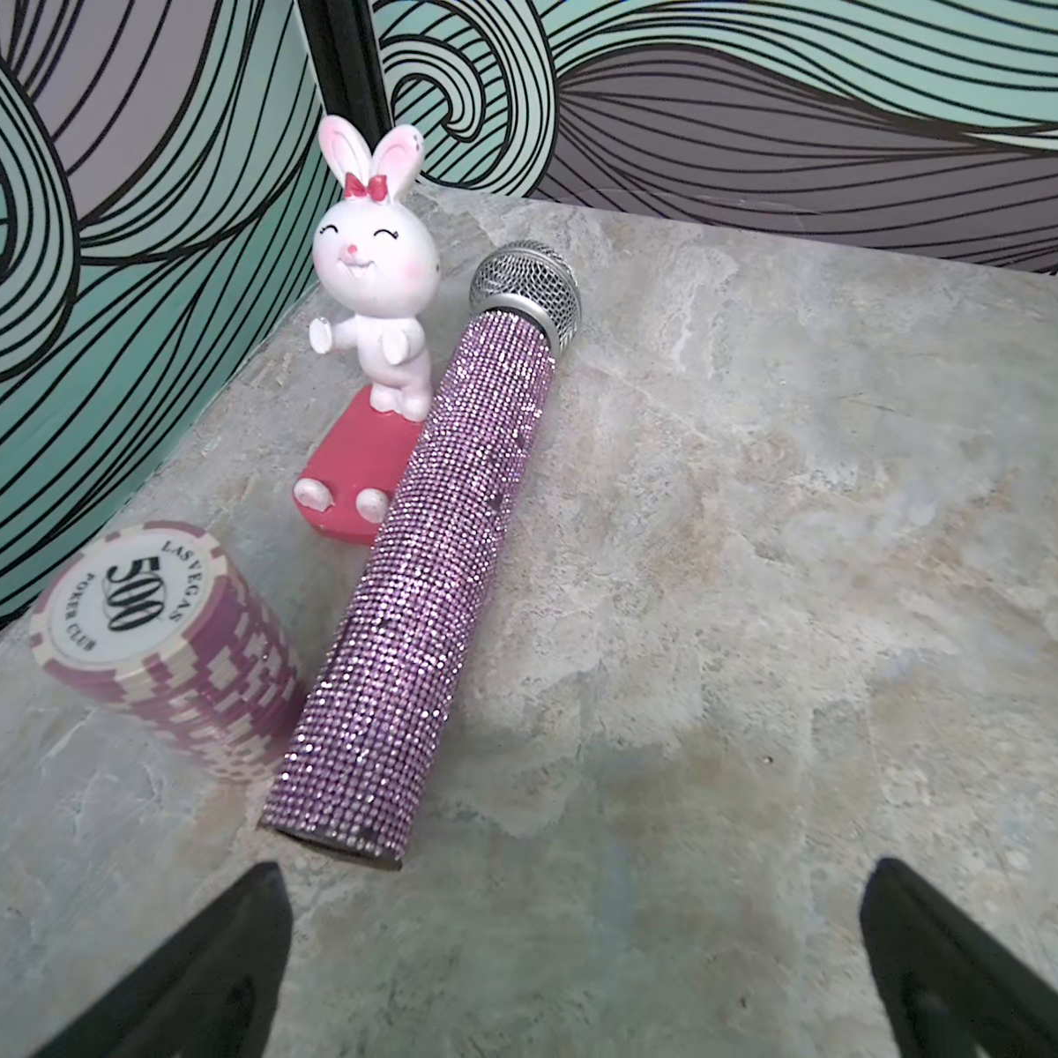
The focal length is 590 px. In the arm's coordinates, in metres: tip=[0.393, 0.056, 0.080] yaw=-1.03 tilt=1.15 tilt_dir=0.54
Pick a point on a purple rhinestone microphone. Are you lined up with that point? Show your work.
Purple rhinestone microphone: pixel (439, 568)
Where the gripper would land if lowered straight down: (576, 942)
Offset right in the picture ≈ -0.042 m
Offset up in the picture ≈ 0.087 m
Picture right, in the arm's axes = (cos(yaw), sin(yaw)) = (cos(-1.03), sin(-1.03)) = (0.515, -0.857)
Picture up, in the arm's axes = (-sin(yaw), cos(yaw)) = (0.857, 0.515)
Move = offset right × picture right + offset up × picture up = -0.042 × (0.515, -0.857) + 0.087 × (0.857, 0.515) = (0.053, 0.081) m
Target = tip + move = (0.393, 0.056) + (0.053, 0.081) = (0.446, 0.137) m
Length of the move = √(0.053² + 0.081²) = 0.097 m
Lined up (within 0.02 m)? 0.097 ≥ 0.02, so no
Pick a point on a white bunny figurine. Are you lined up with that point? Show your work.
White bunny figurine: pixel (374, 274)
Where the gripper would land if lowered straight down: (576, 942)
Offset right in the picture ≈ -0.074 m
Offset up in the picture ≈ 0.186 m
Picture right, in the arm's axes = (cos(yaw), sin(yaw)) = (cos(-1.03), sin(-1.03)) = (0.515, -0.857)
Picture up, in the arm's axes = (-sin(yaw), cos(yaw)) = (0.857, 0.515)
Move = offset right × picture right + offset up × picture up = -0.074 × (0.515, -0.857) + 0.186 × (0.857, 0.515) = (0.121, 0.159) m
Target = tip + move = (0.393, 0.056) + (0.121, 0.159) = (0.514, 0.215) m
Length of the move = √(0.121² + 0.159²) = 0.200 m
Lined up (within 0.02 m)? 0.200 ≥ 0.02, so no
